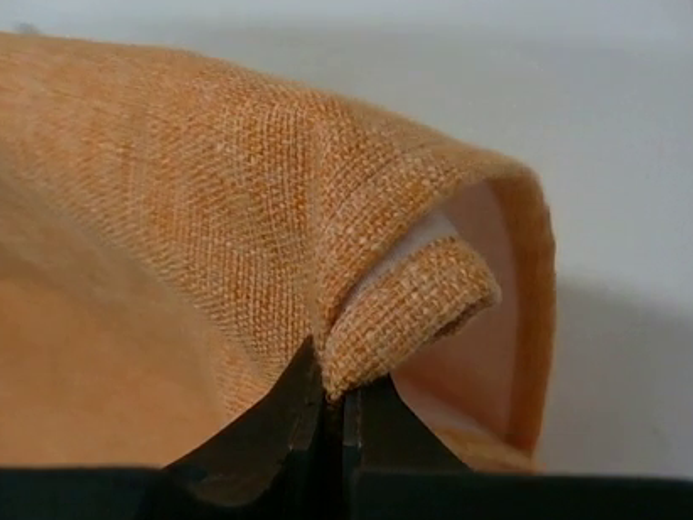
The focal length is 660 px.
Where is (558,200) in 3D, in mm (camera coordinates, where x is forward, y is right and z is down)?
(341, 111, -31)

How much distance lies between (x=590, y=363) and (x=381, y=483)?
30.7 cm

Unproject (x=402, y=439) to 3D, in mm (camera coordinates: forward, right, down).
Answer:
(87, 7, 24)

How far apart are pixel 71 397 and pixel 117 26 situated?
0.29 meters

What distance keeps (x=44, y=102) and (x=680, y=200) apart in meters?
0.28

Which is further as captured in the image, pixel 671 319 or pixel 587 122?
pixel 587 122

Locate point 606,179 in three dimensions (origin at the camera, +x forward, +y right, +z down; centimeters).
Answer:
(33.3, 13.2, -4.1)

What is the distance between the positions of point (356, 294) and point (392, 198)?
0.02 m

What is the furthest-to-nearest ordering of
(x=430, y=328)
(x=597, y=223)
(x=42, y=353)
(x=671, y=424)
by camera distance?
(x=42, y=353) > (x=597, y=223) > (x=671, y=424) > (x=430, y=328)

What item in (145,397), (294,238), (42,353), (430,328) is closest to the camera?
(430,328)

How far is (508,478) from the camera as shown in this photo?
33mm

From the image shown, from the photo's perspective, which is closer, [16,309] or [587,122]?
[587,122]

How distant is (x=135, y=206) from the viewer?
17.1 centimetres

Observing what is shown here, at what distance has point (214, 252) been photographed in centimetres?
15.9

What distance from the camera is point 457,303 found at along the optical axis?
0.12 metres

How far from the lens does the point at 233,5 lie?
481 millimetres

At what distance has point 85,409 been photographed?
0.42 metres

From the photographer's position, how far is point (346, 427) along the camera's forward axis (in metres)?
0.09

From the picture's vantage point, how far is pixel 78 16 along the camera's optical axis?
561mm

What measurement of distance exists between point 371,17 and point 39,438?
0.34 m

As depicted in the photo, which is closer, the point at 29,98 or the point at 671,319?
the point at 29,98

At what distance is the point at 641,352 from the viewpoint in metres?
0.31

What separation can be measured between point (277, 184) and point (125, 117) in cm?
5.5
